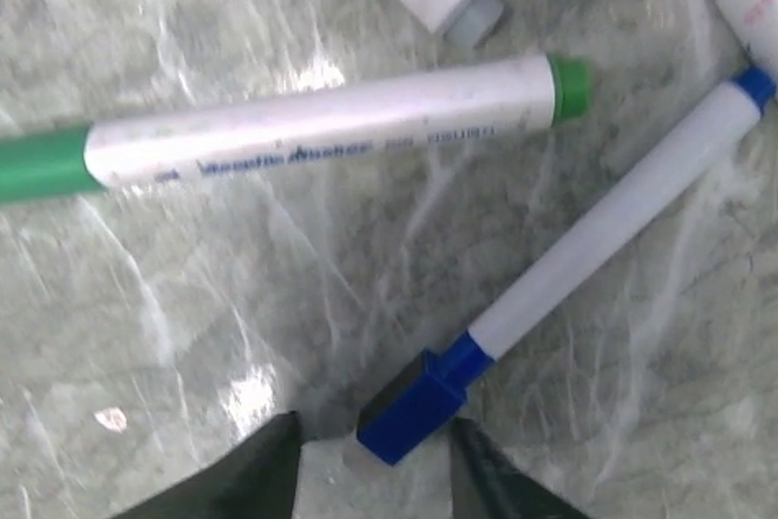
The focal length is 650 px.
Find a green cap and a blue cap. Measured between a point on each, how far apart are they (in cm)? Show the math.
Green cap: pixel (15, 168), depth ≈ 12.1 cm
Blue cap: pixel (412, 406), depth ≈ 13.6 cm
Offset across the image ≈ 8.9 cm
Depth offset = 13.6 − 12.1 = 1.5 cm
Straight-line distance = √(offset across the image² + depth offset²) = √(8.9² + 1.5²) = 9.0 cm
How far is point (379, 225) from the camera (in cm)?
13.2
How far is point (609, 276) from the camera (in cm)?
13.5
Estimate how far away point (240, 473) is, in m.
0.104
